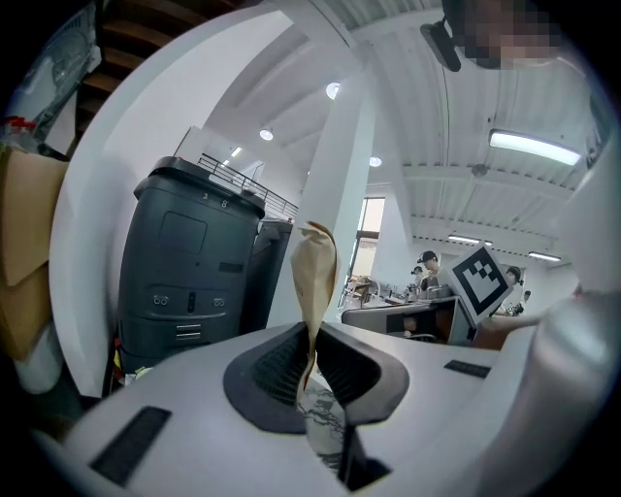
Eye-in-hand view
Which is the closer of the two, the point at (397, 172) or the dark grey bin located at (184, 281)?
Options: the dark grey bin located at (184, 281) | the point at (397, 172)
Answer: the dark grey bin located at (184, 281)
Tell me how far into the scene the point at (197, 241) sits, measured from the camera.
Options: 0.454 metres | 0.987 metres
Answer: 0.454 metres
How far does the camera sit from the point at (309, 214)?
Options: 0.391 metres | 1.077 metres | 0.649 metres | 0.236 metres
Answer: 0.649 metres
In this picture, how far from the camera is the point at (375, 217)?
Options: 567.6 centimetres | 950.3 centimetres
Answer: 567.6 centimetres
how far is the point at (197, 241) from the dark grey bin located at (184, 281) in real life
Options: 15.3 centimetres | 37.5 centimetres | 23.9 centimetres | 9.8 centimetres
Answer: 15.3 centimetres
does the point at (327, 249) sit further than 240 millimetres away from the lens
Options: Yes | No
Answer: No
